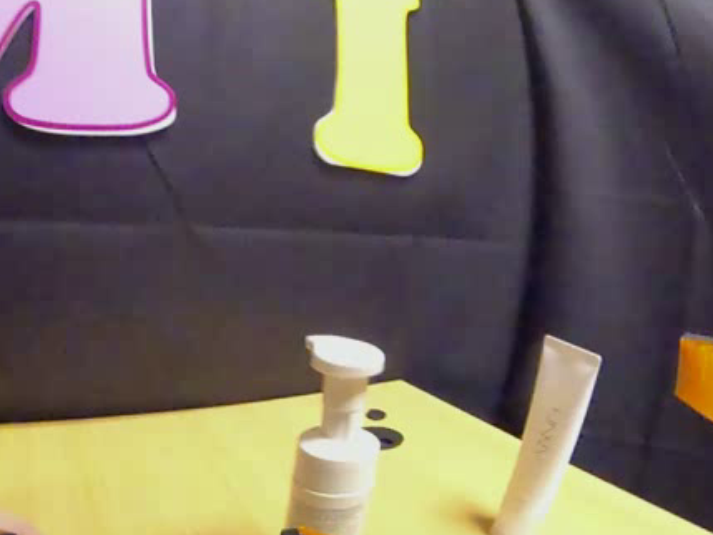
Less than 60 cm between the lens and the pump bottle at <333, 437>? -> yes
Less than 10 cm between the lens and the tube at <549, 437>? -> no
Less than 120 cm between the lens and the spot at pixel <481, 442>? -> yes
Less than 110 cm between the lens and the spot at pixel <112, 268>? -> yes
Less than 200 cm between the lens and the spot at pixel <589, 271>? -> yes
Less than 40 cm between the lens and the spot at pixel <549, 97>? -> no
